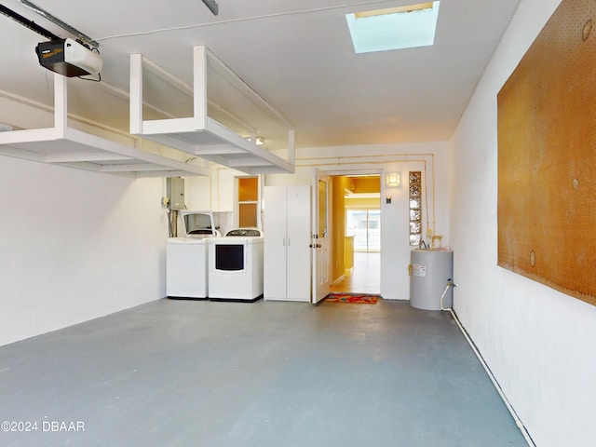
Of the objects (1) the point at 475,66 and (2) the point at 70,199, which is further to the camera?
(2) the point at 70,199

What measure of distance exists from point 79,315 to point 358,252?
1285cm

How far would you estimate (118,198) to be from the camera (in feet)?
17.2

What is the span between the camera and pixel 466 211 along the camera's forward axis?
416 centimetres

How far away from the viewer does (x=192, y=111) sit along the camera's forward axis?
4.39 metres

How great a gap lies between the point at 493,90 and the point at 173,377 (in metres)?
3.45

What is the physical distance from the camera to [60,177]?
4.37 m

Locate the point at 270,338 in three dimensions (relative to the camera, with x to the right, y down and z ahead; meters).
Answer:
(-0.29, 1.23, 3.87)

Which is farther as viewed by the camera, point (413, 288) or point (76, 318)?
point (413, 288)

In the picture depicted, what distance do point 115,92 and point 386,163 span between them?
418cm

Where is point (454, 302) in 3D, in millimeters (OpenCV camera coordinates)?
(2141, 1073, 4926)

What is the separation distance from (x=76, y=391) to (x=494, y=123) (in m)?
3.77

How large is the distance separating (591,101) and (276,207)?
4.83 metres

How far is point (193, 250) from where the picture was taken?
6000 mm

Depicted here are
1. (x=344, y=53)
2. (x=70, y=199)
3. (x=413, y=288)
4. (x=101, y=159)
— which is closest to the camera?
(x=344, y=53)

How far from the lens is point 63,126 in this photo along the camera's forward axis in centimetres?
294

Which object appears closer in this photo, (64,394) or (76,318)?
(64,394)

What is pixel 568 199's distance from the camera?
150 cm

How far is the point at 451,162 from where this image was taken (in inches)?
221

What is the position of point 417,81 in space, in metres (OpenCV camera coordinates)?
(1.17, -1.39, 3.53)

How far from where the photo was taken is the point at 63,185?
14.5 ft

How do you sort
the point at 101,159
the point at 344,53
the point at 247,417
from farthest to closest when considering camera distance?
the point at 101,159 > the point at 344,53 > the point at 247,417

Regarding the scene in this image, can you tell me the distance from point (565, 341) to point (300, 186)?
177 inches
